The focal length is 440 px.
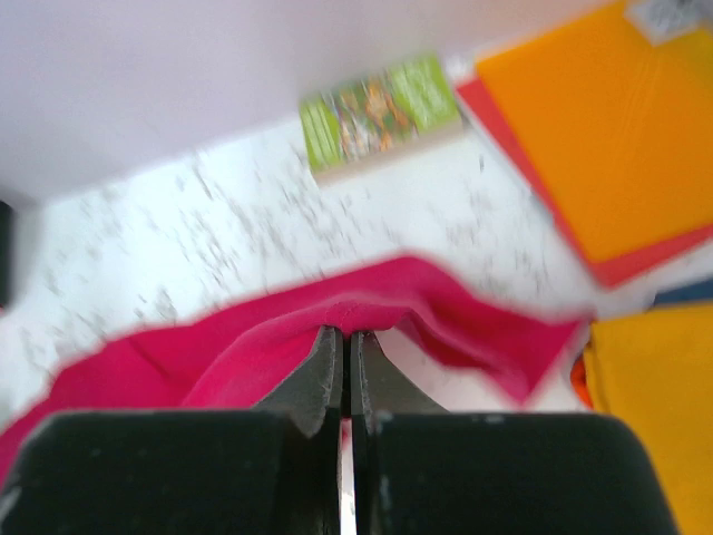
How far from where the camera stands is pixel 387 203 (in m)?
0.539

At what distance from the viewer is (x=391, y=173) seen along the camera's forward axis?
1.816 ft

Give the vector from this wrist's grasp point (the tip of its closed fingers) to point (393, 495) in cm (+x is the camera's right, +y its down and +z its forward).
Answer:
(0.5, -0.4, -11.7)

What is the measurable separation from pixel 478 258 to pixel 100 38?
0.497 metres

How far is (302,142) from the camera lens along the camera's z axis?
618 millimetres

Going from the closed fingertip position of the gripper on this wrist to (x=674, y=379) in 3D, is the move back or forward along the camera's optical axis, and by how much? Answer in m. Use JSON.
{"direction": "forward", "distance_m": 0.174}

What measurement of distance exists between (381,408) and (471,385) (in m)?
0.382

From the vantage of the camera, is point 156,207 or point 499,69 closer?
point 499,69

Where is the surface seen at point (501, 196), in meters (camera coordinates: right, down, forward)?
(0.169, -0.082, 0.498)

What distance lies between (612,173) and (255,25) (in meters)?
0.433

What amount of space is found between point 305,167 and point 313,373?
530 millimetres

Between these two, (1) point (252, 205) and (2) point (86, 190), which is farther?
(2) point (86, 190)

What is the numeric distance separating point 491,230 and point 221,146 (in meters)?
0.423

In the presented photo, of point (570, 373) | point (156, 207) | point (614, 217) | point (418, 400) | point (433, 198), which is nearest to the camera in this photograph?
point (418, 400)

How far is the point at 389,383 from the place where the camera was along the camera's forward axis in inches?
3.53

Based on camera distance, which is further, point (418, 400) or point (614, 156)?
point (614, 156)

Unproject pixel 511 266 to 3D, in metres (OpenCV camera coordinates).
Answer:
(0.168, -0.002, 0.464)

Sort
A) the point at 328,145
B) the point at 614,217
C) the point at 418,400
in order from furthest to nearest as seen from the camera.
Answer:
the point at 328,145, the point at 614,217, the point at 418,400

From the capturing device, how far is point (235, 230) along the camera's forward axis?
0.592 m

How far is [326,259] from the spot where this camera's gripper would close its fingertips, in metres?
0.388

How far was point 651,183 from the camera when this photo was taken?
0.435 metres

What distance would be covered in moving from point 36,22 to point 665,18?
0.710 metres

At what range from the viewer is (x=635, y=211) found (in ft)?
1.408

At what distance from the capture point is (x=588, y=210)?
0.443m

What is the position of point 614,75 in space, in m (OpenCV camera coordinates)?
(0.299, -0.222, 0.495)

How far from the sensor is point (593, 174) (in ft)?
1.497

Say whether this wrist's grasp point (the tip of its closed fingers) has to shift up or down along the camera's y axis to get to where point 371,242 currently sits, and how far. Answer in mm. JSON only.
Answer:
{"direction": "up", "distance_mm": 52}
